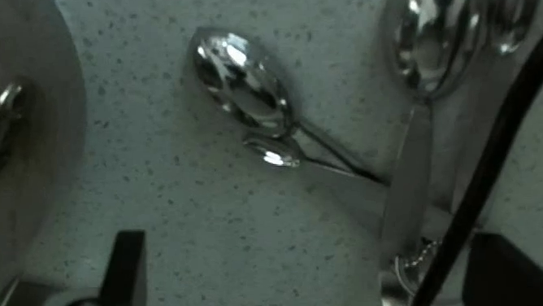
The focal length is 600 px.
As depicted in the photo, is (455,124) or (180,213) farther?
(180,213)

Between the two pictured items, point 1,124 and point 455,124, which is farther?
point 455,124

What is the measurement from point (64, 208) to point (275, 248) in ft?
0.31

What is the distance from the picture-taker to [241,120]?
215 mm

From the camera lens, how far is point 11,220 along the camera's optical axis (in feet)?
0.50

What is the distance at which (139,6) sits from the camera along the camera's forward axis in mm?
202

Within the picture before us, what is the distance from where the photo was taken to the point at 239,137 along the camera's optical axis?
0.23 meters

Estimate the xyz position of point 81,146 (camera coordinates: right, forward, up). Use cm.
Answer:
(-7.2, 22.1, 0.2)

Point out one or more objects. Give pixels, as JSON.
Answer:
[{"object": "black cable", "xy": [531, 76]}]

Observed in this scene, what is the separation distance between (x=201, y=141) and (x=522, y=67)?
0.368ft

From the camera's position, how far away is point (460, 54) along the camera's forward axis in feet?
0.64

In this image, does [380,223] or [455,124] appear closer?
[455,124]

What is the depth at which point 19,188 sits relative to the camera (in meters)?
0.16

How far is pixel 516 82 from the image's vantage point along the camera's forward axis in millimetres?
210

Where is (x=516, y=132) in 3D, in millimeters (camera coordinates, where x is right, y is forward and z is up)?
(83, 220, 7)

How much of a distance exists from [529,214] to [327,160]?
0.08 m

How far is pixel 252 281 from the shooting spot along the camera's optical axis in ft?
0.90

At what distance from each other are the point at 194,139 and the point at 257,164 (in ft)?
0.09
